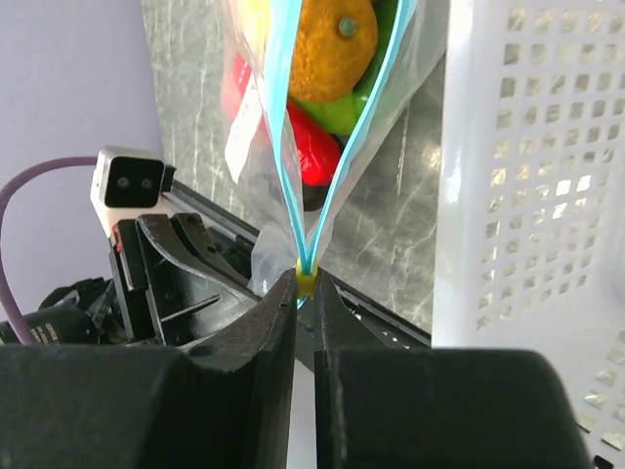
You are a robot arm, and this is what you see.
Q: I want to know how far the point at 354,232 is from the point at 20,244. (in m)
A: about 0.558 m
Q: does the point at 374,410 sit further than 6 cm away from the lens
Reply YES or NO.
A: NO
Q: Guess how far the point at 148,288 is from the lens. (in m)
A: about 0.259 m
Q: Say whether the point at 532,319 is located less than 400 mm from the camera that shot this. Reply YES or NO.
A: YES
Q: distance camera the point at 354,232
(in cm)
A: about 34.4 cm
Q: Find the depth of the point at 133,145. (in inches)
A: about 25.7 in
